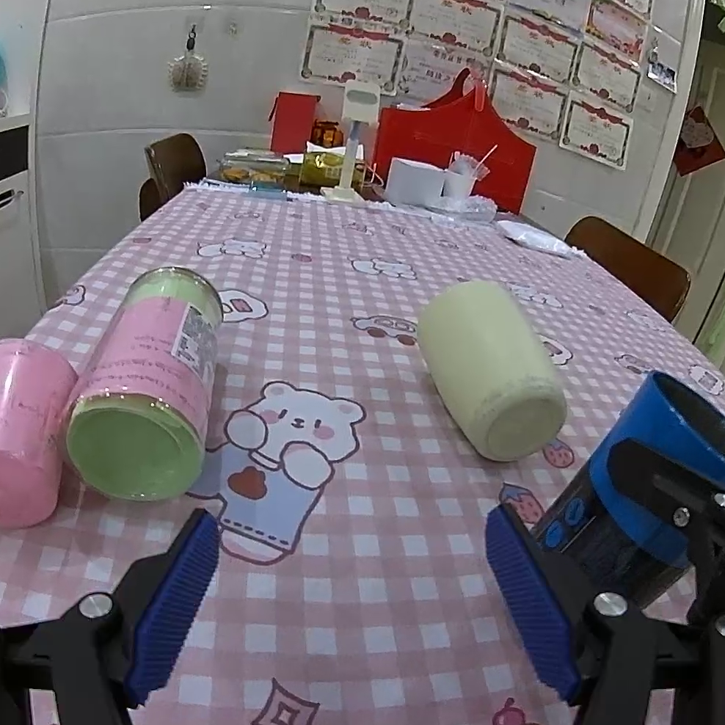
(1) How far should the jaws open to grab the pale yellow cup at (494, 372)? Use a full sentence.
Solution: The real-world width of the pale yellow cup at (494, 372) is close to 7.1 centimetres.
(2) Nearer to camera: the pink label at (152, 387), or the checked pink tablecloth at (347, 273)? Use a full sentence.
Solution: Measured from the camera, the closer of the pink label at (152, 387) and the checked pink tablecloth at (347, 273) is the pink label.
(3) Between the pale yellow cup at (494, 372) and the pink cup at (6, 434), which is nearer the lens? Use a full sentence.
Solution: Of the pink cup at (6, 434) and the pale yellow cup at (494, 372), nearest the camera position is the pink cup.
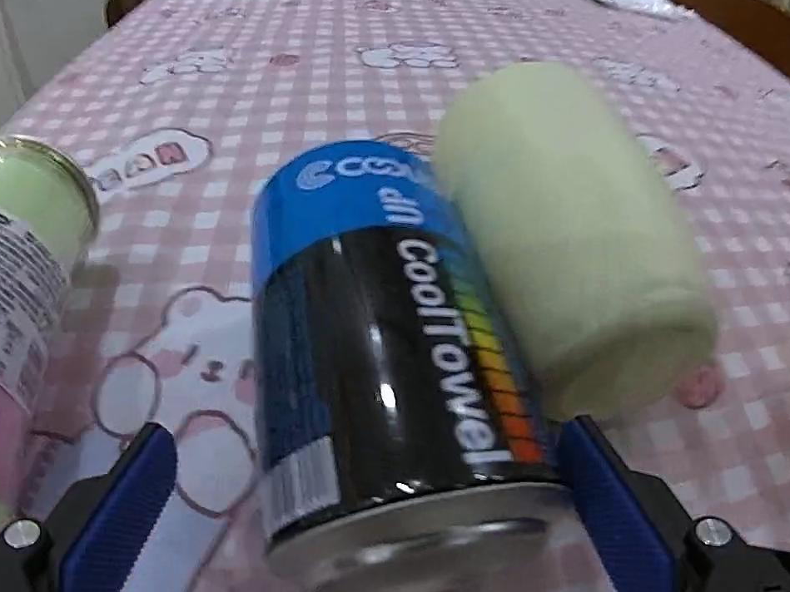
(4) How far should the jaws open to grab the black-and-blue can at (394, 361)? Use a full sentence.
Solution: The real-world width of the black-and-blue can at (394, 361) is close to 5.5 centimetres.
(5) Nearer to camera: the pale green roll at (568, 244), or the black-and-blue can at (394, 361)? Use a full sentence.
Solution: Measured from the camera, the closer of the pale green roll at (568, 244) and the black-and-blue can at (394, 361) is the black-and-blue can.
